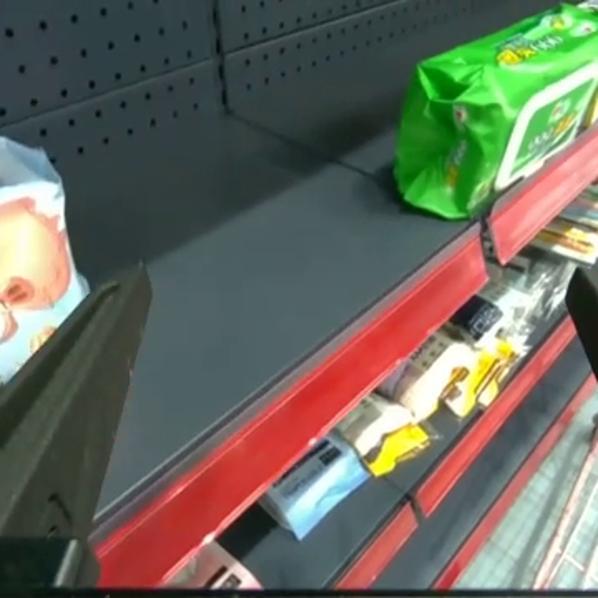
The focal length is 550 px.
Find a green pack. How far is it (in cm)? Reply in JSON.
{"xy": [500, 93], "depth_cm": 34.7}
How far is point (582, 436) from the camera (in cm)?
128.6
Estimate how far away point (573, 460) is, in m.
1.244
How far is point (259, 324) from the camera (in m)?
0.333
